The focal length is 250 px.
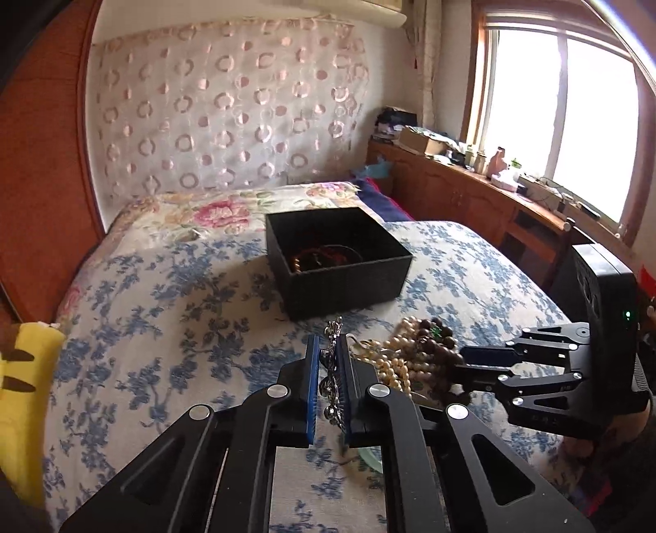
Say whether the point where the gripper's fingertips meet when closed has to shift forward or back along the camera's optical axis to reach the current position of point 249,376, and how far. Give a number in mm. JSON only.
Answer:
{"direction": "forward", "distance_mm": 55}

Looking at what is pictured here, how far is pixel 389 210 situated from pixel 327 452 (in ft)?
3.98

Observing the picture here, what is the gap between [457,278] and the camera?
1.046 feet

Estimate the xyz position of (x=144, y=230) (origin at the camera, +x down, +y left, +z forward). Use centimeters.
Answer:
(-20.6, 78.0, 85.3)

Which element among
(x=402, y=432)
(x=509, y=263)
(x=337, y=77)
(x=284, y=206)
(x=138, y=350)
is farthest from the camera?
(x=337, y=77)

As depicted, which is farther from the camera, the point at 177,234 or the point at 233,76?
the point at 233,76

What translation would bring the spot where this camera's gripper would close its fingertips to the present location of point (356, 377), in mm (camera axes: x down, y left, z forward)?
(2, -11, -43)

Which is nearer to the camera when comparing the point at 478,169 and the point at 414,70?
the point at 478,169

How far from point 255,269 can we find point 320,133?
1.99 meters

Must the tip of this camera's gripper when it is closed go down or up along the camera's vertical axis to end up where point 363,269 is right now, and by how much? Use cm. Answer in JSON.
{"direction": "up", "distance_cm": 4.3}

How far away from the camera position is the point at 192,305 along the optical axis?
23.8 cm

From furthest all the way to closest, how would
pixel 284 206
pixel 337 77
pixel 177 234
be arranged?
pixel 337 77 → pixel 284 206 → pixel 177 234

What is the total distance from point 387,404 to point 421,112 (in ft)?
7.65

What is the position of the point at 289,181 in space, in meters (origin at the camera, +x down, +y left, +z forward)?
(-0.852, 0.334, 2.063)

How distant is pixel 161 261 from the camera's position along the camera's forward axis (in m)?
0.29

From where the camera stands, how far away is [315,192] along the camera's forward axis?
4.326ft

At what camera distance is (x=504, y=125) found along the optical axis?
51.38 inches

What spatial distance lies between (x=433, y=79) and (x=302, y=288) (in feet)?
7.70

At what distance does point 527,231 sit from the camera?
3.232 ft

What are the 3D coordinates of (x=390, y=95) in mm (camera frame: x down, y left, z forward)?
(-1702, -582, 1831)

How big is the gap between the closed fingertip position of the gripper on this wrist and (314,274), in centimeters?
8.6

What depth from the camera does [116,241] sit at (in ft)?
2.42

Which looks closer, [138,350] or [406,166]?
[138,350]

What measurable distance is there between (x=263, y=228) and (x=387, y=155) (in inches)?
57.79

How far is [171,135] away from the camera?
4.666 feet

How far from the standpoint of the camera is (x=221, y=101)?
1430 millimetres

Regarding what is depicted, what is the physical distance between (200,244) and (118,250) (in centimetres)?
68.1
